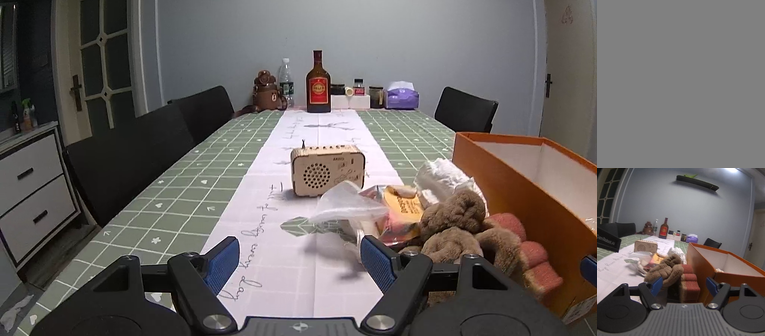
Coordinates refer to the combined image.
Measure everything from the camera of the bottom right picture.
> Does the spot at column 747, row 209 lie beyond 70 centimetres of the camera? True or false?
True
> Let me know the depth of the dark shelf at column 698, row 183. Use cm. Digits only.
108.3
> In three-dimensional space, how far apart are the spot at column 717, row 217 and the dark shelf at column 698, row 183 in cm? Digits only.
58.3
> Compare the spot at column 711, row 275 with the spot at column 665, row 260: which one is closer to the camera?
spot at column 711, row 275
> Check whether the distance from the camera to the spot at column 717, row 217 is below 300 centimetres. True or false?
True
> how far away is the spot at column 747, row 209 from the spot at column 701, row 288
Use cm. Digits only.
172.6
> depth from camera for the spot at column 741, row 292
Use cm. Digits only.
6.7
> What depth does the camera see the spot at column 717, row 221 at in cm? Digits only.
130.0
